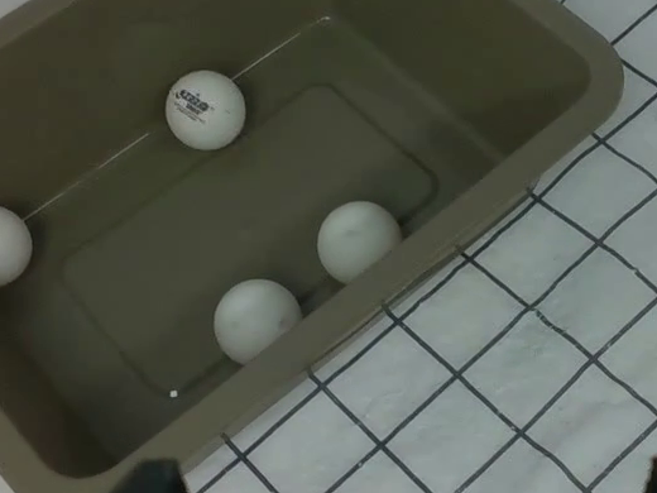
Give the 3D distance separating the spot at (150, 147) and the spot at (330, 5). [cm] 12.9 centimeters.
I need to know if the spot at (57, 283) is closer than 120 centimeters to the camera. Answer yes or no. Yes.
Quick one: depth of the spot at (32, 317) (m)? 0.559 meters.
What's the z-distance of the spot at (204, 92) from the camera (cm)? 58.3 centimeters.
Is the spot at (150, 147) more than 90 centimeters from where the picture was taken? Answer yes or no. No.
